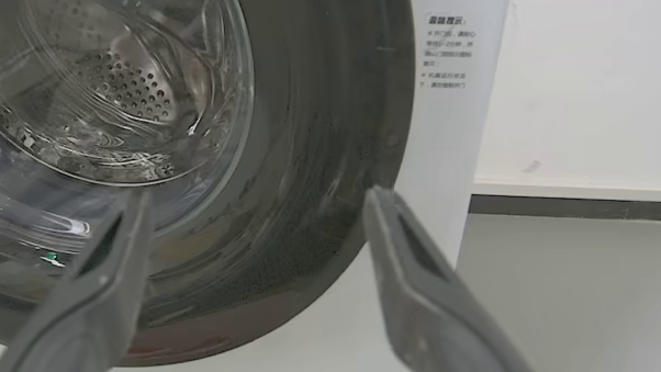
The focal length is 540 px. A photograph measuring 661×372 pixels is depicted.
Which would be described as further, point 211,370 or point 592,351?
point 592,351

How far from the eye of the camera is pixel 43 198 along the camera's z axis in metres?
0.439

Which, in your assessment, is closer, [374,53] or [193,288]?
[374,53]

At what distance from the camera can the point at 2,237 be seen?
0.416 metres

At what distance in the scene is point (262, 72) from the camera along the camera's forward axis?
33.7 cm

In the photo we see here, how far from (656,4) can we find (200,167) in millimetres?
831

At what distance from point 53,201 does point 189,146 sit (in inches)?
5.36

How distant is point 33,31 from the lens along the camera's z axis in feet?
1.300

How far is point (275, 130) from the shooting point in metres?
0.354

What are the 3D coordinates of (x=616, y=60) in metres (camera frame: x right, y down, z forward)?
(0.464, -0.207, 0.958)

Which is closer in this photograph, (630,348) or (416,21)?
(416,21)

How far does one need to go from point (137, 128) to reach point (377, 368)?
0.298m

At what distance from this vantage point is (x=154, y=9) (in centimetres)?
37.8

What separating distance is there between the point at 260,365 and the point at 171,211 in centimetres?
17.8

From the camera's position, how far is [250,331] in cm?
41.7

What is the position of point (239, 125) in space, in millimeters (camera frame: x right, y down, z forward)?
(-64, -43, 373)

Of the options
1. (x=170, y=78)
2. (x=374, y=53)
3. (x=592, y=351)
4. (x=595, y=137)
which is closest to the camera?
(x=374, y=53)

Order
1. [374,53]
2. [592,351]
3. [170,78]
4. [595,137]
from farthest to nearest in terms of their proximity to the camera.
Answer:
[595,137] > [592,351] > [170,78] > [374,53]

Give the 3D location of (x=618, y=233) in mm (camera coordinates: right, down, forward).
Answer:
(525, 86, 1084)

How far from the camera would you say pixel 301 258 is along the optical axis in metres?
0.385

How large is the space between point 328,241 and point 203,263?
0.350 feet

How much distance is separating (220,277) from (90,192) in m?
0.142

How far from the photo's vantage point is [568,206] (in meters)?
1.108
